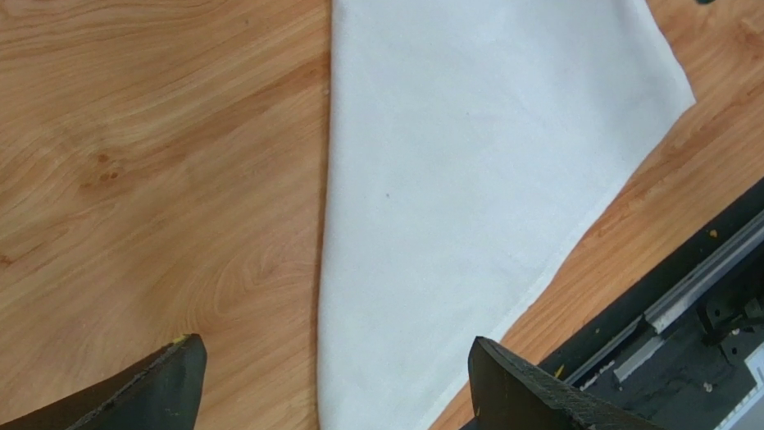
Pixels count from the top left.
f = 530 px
lateral delta fingertips to the cloth located at (511, 92)
Use centimeters. right 12.7cm
Advance the TCP 40cm along its approach direction: would it remain short of the cloth located at (511, 92)? Write 1 for yes and 0 for no. 0
